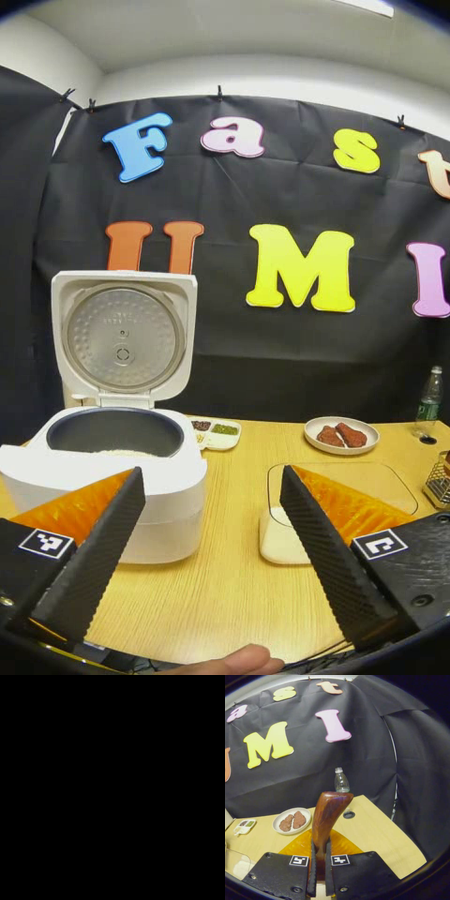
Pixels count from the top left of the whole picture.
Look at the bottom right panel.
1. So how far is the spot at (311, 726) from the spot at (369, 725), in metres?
0.416 metres.
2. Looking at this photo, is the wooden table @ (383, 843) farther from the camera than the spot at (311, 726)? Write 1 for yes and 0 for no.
0
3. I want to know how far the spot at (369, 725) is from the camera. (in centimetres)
56.7 centimetres.
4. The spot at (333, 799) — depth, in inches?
3.1 inches.
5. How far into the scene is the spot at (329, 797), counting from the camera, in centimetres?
7.9 centimetres.
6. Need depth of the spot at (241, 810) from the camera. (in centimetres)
50.4 centimetres.
